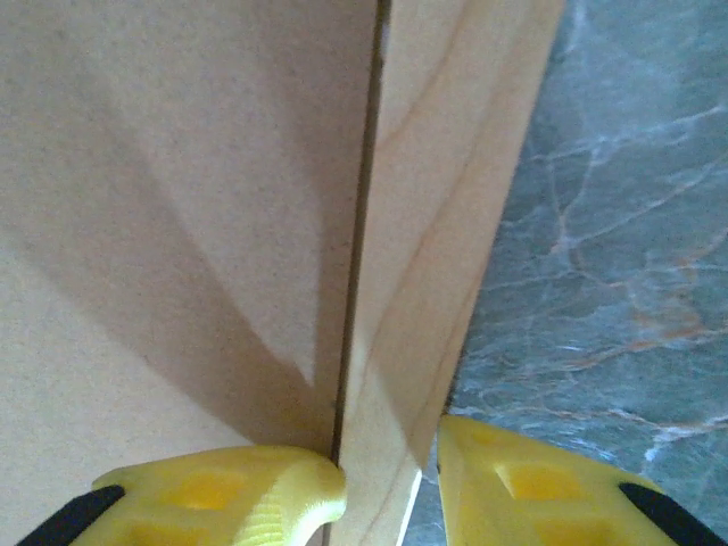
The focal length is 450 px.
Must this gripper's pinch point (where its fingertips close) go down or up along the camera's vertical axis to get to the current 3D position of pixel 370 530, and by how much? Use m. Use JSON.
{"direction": "down", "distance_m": 0.024}

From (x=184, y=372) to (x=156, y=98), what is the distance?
49 millimetres

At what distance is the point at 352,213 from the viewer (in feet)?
0.218

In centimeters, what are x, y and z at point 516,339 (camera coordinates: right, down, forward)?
(2.6, 1.2, 7.7)

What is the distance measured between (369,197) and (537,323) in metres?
0.036

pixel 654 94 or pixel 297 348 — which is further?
pixel 297 348

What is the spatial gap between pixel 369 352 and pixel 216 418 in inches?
1.48

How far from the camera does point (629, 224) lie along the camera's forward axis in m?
0.063

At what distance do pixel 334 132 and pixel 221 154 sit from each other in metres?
0.017

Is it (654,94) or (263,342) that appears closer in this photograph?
(654,94)

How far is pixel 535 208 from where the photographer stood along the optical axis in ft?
0.209

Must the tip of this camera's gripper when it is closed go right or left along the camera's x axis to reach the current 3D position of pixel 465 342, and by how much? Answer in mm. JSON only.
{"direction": "right", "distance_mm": 17}

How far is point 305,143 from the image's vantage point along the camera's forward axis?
63 mm

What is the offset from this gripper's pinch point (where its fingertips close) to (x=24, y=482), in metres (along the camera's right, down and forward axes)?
(-0.082, 0.015, 0.011)

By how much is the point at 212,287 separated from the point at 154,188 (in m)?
0.018

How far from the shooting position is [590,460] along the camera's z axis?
0.070 metres

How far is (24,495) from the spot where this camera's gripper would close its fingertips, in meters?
0.087

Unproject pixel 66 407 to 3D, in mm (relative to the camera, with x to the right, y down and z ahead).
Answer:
(-62, 28, 90)

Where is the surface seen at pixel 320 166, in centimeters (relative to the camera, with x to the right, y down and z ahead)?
(-0.7, -1.5, 6.4)

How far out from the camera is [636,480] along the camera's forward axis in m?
0.065

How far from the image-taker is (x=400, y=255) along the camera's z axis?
0.216 feet

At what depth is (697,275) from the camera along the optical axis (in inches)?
2.59

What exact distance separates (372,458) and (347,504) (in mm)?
16

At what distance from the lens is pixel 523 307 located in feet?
0.240

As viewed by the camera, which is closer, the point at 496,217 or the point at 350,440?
the point at 496,217
